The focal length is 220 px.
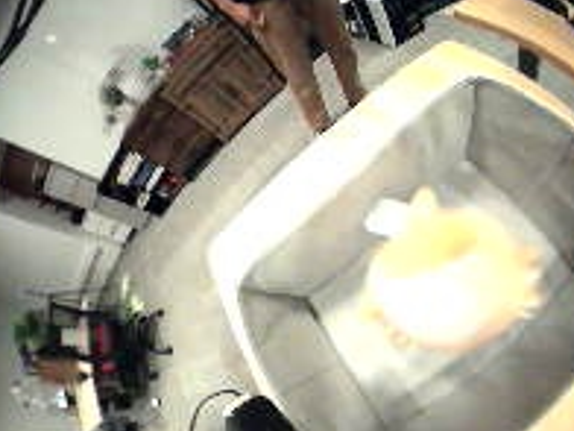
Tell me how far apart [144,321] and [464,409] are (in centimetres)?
252.7

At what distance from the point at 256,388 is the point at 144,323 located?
5.053 ft

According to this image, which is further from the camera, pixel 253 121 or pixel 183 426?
pixel 253 121

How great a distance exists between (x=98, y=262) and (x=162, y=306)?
176.1cm

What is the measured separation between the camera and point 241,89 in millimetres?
1904

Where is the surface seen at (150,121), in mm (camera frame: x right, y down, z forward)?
(-1179, -858, 1713)

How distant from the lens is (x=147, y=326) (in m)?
1.855

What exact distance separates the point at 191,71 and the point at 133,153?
0.943 meters

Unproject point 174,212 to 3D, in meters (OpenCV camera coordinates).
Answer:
(-1.232, -0.059, 2.290)

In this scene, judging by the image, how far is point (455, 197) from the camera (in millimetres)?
252

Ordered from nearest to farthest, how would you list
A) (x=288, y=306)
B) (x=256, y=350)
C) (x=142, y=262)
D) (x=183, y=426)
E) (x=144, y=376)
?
(x=256, y=350) < (x=288, y=306) < (x=183, y=426) < (x=144, y=376) < (x=142, y=262)

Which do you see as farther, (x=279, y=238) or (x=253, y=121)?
(x=253, y=121)

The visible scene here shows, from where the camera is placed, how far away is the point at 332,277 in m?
0.294

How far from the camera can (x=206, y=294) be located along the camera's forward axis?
5.125 ft

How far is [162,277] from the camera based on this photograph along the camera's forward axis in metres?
1.985

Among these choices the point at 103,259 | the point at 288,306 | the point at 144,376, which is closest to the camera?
the point at 288,306

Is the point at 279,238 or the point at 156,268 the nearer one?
the point at 279,238

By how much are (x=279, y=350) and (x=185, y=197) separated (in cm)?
234.7

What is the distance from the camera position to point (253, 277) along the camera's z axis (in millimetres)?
210

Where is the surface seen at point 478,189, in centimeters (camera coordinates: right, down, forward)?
(25.3, -4.4, 23.7)

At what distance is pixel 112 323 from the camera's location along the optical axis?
1570mm

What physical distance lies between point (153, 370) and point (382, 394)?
2.350 m

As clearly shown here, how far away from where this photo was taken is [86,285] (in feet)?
8.437
